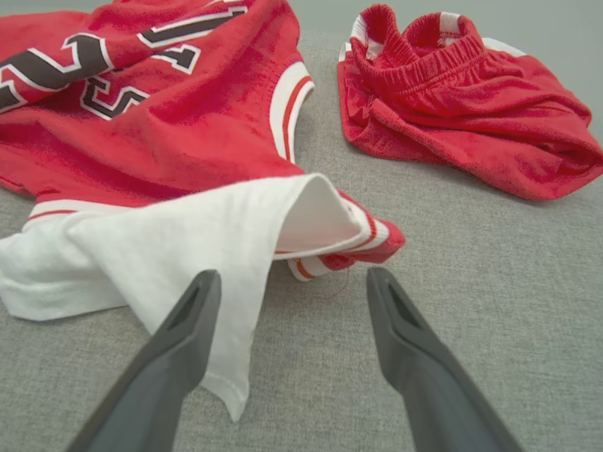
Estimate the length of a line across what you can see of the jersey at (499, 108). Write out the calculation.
Physical span ~ 17.8 cm
Opposite edges: (339, 63), (591, 135)
Apparent span = sqrt((591 - 339)**2 + (135 - 63)**2) = 262 px
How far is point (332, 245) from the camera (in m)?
0.119
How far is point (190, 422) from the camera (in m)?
0.138
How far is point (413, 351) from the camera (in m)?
0.078
